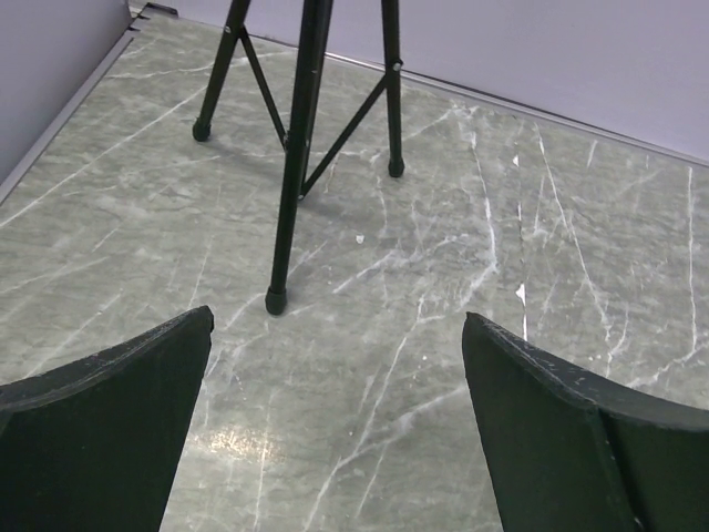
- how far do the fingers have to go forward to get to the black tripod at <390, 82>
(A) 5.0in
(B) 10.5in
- (B)
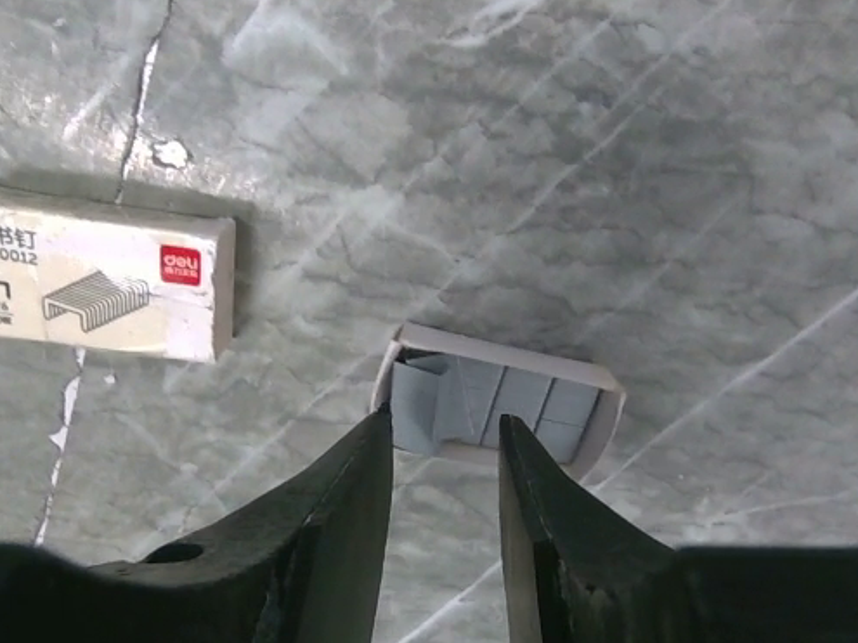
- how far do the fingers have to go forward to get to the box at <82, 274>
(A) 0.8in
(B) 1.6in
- (A)
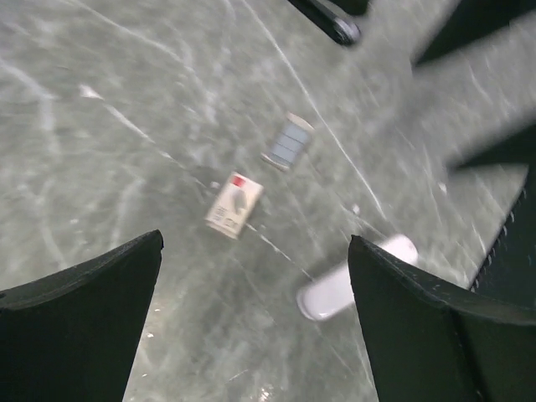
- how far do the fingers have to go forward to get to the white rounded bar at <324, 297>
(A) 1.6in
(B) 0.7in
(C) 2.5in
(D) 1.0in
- (A)
